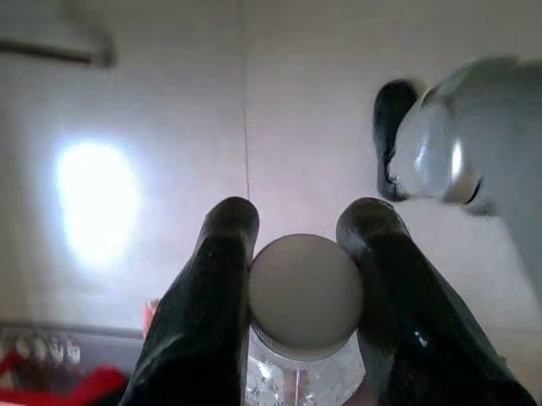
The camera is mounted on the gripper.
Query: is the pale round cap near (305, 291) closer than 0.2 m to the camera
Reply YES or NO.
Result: YES
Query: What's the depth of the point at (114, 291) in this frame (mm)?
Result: 807 mm
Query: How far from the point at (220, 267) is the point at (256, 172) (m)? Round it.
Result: 0.61 m
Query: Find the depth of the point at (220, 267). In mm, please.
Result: 68 mm
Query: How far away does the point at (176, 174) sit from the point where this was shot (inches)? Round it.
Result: 28 in
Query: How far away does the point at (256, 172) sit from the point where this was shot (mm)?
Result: 676 mm
